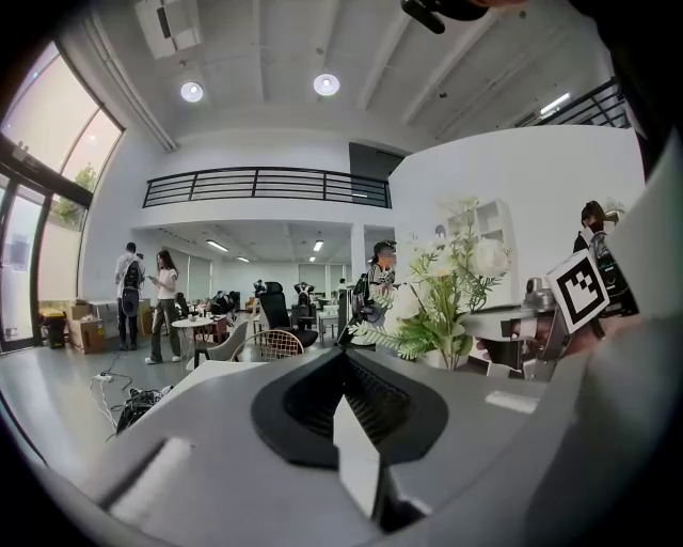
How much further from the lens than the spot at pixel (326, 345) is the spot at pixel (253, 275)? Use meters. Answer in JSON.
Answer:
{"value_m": 3.28}
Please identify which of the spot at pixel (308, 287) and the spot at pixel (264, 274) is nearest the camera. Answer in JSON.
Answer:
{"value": "spot at pixel (308, 287)"}
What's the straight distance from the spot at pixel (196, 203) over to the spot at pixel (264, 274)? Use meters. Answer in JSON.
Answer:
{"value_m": 4.08}
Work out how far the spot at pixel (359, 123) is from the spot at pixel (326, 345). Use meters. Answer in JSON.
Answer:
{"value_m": 5.48}
